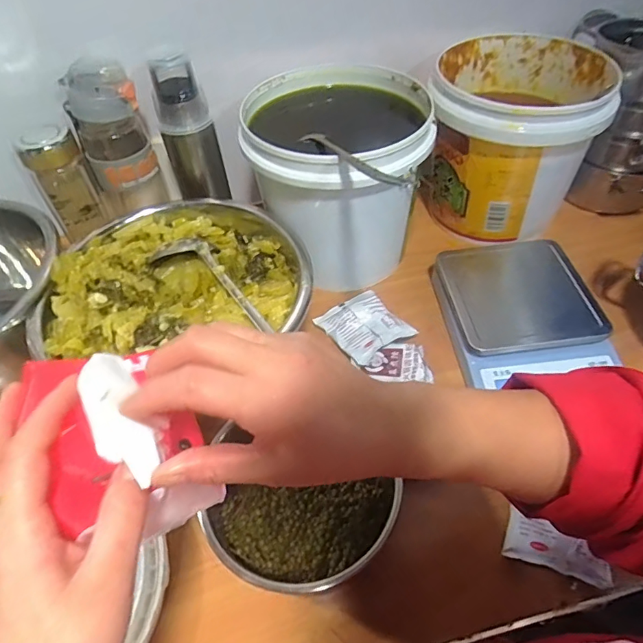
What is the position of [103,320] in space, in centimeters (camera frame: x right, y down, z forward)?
(-19.1, -0.2, 41.9)

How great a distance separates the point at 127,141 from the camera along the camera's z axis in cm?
57.4

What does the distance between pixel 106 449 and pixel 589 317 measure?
48.6 cm

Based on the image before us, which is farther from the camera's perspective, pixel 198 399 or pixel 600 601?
pixel 600 601

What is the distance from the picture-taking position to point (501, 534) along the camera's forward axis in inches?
15.60

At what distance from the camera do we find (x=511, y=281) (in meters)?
0.602

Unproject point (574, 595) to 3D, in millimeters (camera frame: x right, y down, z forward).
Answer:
(198, 215, 372)

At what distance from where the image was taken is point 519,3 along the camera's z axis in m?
0.618

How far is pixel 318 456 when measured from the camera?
0.219 metres

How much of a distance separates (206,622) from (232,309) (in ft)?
0.863

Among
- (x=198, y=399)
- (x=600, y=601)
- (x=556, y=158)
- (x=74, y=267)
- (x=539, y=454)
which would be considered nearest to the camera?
(x=198, y=399)

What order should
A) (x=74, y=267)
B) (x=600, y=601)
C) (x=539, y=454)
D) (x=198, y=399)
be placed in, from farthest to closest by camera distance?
(x=74, y=267)
(x=600, y=601)
(x=539, y=454)
(x=198, y=399)

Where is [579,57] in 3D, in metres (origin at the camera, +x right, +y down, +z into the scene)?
(0.336, -0.343, 0.600)

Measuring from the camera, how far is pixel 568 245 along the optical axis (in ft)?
2.403

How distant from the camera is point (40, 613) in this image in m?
0.184

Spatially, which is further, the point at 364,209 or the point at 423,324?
the point at 423,324

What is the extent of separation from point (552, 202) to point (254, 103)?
401 millimetres

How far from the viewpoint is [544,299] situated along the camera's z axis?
56.3cm

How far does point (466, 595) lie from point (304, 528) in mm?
149

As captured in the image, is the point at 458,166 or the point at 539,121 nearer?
the point at 539,121

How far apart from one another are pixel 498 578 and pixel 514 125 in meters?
0.439

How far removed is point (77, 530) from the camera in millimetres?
216

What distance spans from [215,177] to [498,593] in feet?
1.765
